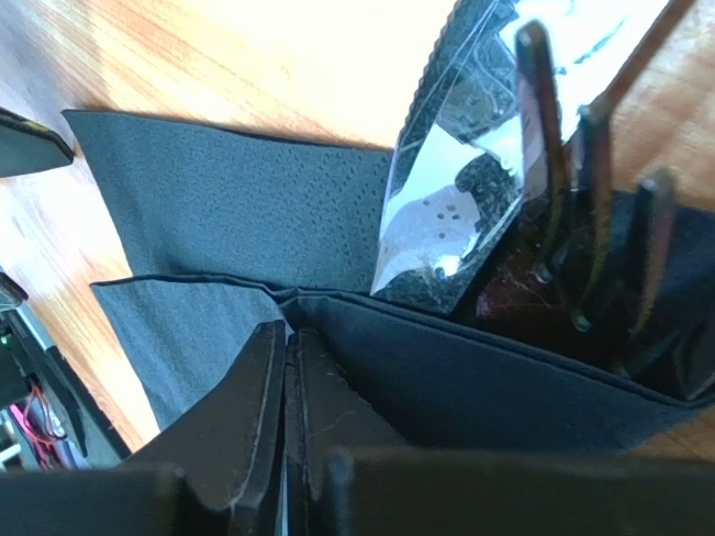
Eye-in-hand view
### Which has the larger distance to the camera, the spot at (x=100, y=158) or the fork located at (x=600, y=220)?
the spot at (x=100, y=158)

### Is the spot at (x=683, y=267) more remote from the camera than the spot at (x=37, y=343)? Write 1 for yes and 0 for no.
0

### The spot at (x=621, y=317) and the spot at (x=69, y=309): which is further from the camera?
the spot at (x=69, y=309)

